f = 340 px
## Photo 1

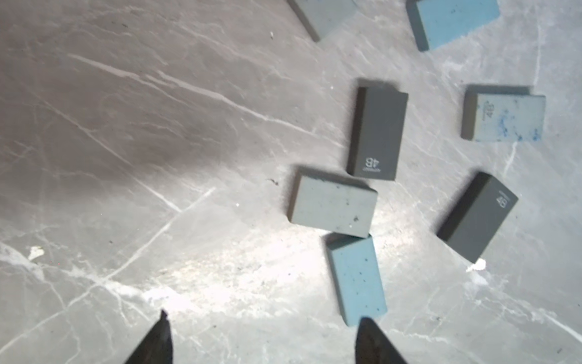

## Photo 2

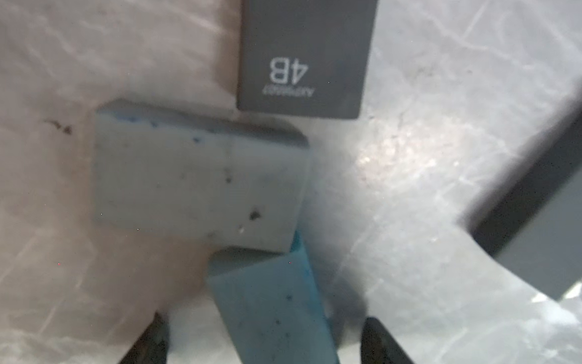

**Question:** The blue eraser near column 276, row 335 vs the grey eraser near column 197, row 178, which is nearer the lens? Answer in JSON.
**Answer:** {"answer": "grey eraser"}

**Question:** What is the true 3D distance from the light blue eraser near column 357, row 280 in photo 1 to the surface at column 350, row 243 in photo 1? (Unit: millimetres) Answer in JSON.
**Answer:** {"answer_mm": 20}

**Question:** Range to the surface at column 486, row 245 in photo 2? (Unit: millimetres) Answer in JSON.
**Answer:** {"answer_mm": 90}

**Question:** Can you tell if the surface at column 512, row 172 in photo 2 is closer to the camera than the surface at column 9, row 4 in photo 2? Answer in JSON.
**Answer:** {"answer": false}

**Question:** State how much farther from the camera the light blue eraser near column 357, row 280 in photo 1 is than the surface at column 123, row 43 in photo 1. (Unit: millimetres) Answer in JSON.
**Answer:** {"answer_mm": 45}

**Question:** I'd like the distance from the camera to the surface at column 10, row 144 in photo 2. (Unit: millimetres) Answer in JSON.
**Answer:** {"answer_mm": 72}

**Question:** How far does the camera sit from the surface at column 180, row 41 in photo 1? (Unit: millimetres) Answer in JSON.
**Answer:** {"answer_mm": 155}

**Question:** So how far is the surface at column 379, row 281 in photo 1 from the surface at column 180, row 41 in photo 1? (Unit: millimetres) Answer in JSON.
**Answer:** {"answer_mm": 159}

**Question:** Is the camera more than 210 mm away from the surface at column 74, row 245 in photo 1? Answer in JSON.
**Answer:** {"answer": false}

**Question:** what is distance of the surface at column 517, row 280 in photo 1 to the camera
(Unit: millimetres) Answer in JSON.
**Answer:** {"answer_mm": 233}

